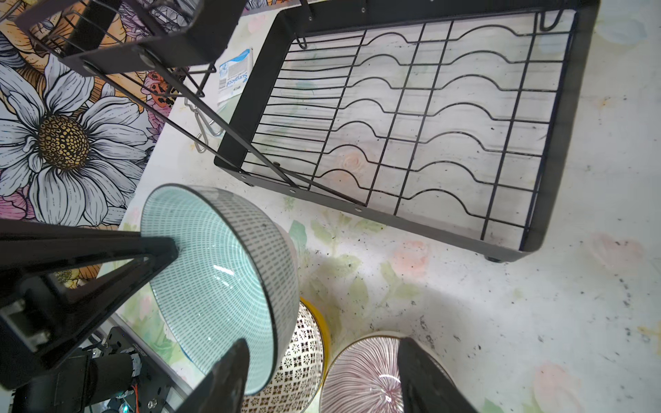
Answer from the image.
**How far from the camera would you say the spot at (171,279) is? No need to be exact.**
16 cm

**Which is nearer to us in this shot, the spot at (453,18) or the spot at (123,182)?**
The spot at (453,18)

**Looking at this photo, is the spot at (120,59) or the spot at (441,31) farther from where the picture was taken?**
The spot at (441,31)

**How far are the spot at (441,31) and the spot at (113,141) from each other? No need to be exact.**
72 cm

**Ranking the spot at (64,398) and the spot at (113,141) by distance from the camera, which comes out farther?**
The spot at (113,141)

